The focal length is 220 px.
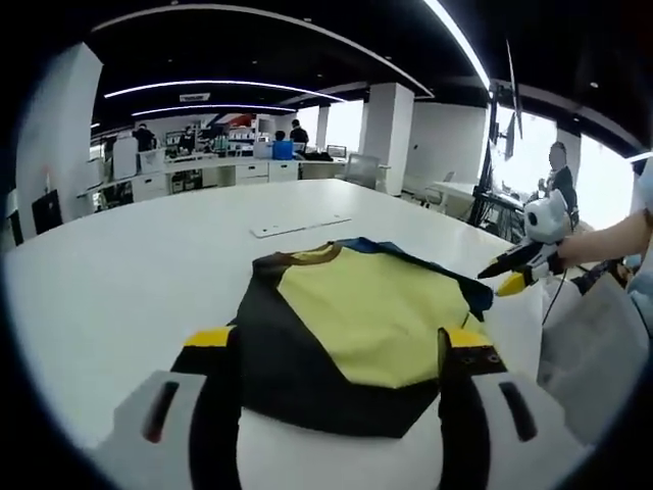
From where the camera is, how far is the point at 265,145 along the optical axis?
2.568 meters

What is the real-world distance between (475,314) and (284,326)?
0.275 metres

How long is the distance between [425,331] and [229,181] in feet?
8.450

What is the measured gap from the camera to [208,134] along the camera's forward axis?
471.9cm

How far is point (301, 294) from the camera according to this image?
301 mm

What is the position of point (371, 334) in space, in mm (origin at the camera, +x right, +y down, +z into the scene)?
(42, 111, 234)

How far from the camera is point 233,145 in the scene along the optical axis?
16.436 feet

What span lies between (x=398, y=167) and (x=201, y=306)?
180.34 inches

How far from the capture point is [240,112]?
5321mm

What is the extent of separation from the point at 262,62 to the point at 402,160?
11.841 feet

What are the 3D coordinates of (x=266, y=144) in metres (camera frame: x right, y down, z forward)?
(-0.922, -1.269, 2.554)

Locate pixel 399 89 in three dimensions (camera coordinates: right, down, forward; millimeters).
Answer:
(1272, -3039, 3428)

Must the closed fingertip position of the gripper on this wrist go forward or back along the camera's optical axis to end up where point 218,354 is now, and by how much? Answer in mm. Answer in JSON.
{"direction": "back", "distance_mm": 50}

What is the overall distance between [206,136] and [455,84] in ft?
20.527

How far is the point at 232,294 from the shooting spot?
286 millimetres

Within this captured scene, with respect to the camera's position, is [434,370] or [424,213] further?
[424,213]

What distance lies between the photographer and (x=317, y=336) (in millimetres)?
226

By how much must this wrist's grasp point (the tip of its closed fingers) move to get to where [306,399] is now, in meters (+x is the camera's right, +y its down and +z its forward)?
(-0.023, 0.088, 0.024)

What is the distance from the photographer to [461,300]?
9.54 inches

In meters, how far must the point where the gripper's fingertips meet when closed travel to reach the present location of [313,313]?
0.151

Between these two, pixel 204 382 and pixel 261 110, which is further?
pixel 261 110

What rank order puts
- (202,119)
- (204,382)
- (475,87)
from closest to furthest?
(204,382)
(475,87)
(202,119)

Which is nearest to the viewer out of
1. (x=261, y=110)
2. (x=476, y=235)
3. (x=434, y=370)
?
(x=434, y=370)

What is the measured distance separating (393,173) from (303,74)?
2.980m

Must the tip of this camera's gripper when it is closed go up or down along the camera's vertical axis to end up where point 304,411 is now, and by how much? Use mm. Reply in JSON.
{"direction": "down", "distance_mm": 96}

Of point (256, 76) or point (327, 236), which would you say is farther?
point (256, 76)

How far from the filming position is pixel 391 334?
231 mm
